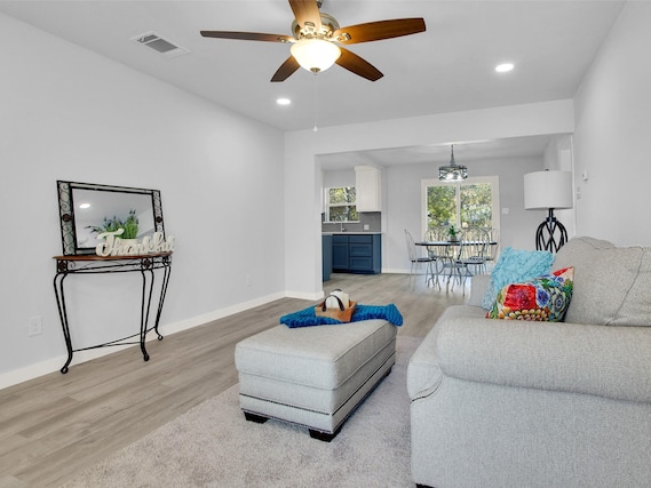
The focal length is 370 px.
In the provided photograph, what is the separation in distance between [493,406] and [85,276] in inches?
118

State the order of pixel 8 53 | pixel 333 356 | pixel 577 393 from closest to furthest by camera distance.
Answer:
pixel 577 393 < pixel 333 356 < pixel 8 53

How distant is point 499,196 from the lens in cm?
747

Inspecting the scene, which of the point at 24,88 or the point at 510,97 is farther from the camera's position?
the point at 510,97

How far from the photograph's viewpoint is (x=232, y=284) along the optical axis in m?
4.42

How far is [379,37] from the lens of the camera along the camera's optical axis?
2176 mm

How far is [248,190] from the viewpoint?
15.4 ft

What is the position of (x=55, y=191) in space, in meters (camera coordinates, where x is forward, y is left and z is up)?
(2.77, 1.95, 0.38)

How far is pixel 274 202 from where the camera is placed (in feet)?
17.0

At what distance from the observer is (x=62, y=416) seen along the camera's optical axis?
2070mm

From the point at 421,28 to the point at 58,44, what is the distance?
103 inches

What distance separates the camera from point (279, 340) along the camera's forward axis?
1.88m

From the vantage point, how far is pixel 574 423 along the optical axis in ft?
3.55

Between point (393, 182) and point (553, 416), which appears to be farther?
point (393, 182)

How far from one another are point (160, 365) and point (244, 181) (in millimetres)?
2480

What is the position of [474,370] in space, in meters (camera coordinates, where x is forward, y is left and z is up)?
(1.13, -0.46, -0.39)

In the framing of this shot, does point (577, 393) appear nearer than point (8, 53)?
Yes

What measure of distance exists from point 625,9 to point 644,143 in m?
0.94

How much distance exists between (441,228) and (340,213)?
92.2 inches

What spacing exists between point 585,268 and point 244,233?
3.75 meters

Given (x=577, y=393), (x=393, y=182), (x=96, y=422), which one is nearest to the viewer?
(x=577, y=393)

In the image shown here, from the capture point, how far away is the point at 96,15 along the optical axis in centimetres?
251

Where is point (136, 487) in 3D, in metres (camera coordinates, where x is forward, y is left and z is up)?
(1.45, 0.72, -0.93)
